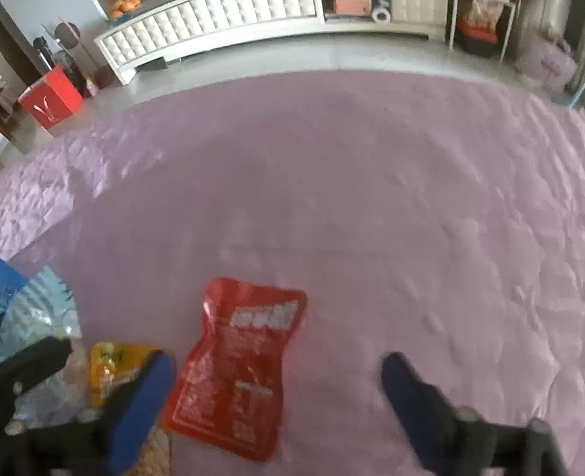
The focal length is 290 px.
Q1. Camera-wise, the point at (x=124, y=404) or the point at (x=171, y=312), which is closer?
A1. Closer: the point at (x=124, y=404)

Q2. Camera-wise, the point at (x=354, y=330) or the point at (x=378, y=113), which is closer?
A2. Closer: the point at (x=354, y=330)

Q3. Camera-wise, the point at (x=256, y=62) or the point at (x=98, y=228), which is closer?
A3. Closer: the point at (x=98, y=228)

Q4. I'd like the distance from the camera to the point at (x=368, y=424).
A4. 0.119 meters or so.

Q5. Distance between the point at (x=368, y=424) and the point at (x=171, y=312) please
A5. They're about 0.129 meters apart.

